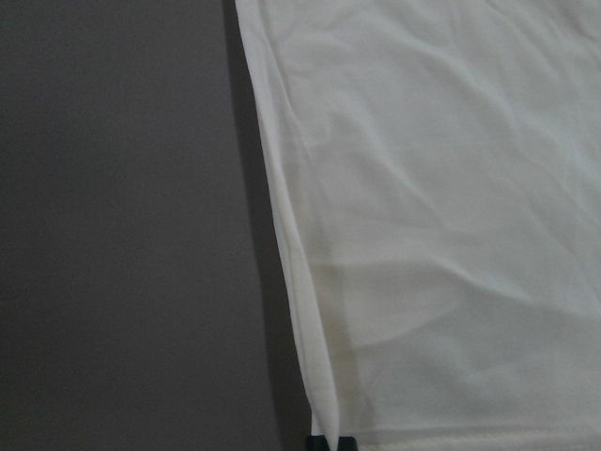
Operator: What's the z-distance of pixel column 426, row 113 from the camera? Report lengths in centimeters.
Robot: 19.0 centimeters, roughly.
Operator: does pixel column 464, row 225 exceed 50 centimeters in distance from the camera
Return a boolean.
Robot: false
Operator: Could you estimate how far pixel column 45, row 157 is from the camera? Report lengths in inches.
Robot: It's 6.7 inches away.
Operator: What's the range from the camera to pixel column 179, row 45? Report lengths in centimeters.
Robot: Approximately 18.2 centimeters.
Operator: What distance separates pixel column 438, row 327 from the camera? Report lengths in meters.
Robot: Roughly 0.177 meters from the viewpoint.
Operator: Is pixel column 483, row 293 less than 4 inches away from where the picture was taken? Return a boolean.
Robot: false
